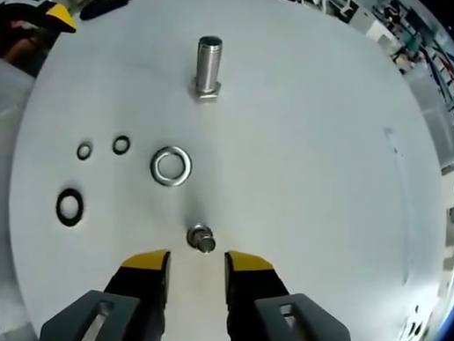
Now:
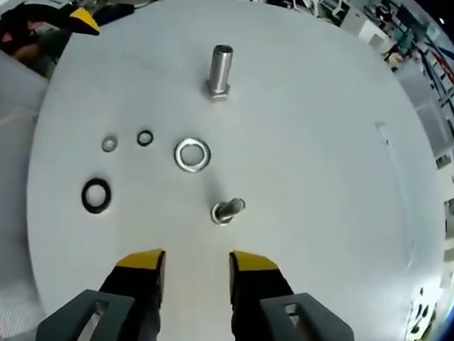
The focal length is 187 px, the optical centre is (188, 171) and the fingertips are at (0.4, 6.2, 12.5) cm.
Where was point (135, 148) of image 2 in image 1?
[110, 156]
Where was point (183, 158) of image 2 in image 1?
[161, 169]
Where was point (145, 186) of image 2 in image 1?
[118, 200]
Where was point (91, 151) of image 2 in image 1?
[66, 159]
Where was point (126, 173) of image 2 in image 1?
[100, 184]
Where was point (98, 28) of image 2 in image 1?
[76, 25]
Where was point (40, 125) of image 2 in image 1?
[23, 129]
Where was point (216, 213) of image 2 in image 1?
[192, 235]
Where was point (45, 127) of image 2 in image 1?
[26, 131]
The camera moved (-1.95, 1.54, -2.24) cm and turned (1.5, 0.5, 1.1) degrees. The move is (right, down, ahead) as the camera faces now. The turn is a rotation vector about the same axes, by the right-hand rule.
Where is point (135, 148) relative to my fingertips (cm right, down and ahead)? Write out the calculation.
In image 1: (110, 156)
Lens distortion: too large to triangulate
Depth ~ 18.4 cm
Right of the camera ~ -5.5 cm
Down from the camera ~ -2.3 cm
From the fingertips = (right, down, depth) - fingertips = (-5.5, -2.3, 18.4) - (0.4, 6.2, 12.5) = (-5.9, -8.5, 5.9) cm
If I closed now, would that point be between the fingertips? no
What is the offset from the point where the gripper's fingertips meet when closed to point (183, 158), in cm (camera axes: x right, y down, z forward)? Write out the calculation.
In image 1: (161, 169)
Lens distortion: small
Corrected for the turn = (161, 169) rotated by (-1.5, -0.5, -1.1) degrees = (159, 174)
Parallax in x = 159 - 183 = -24 px
Pixels from centre = 159 - 188 = -29 px
Depth = (focal length * move right - pixels from centre * move ahead) / parallax = (187 * (-1.95) - (-29) * (-2.24)) / (-24) = (-364.65 - 64.96) / (-24) = -429.61 / (-24) = 17.9 cm
Right of the camera = (x - centre x) * depth / focal length = (183 - 188) * 17.9 / 187 = -0.5 cm
Down from the camera = (y - centre y) * depth / focal length = (158 - 171) * 17.9 / 187 = -1.2 cm
From the fingertips = (right, down, depth) - fingertips = (-0.5, -1.2, 17.9) - (0.4, 6.2, 12.5) = (-0.9, -7.4, 5.4) cm
If I closed now, would that point be between the fingertips? no
